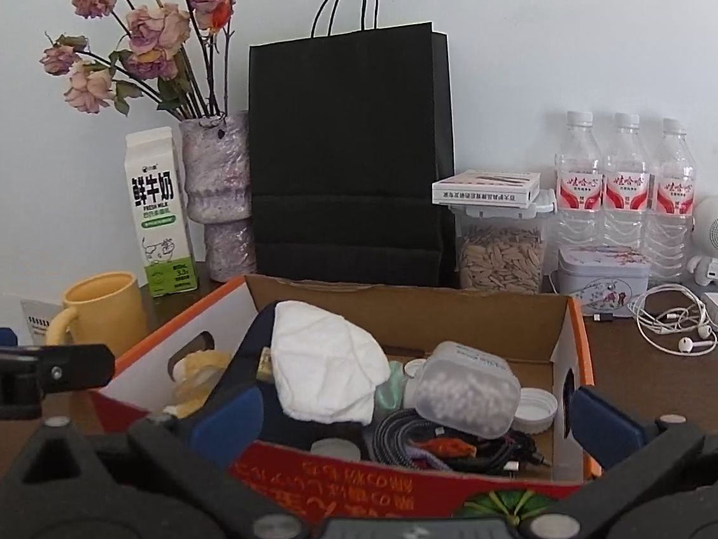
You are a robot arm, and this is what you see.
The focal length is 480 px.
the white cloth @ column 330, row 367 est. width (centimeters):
8.0
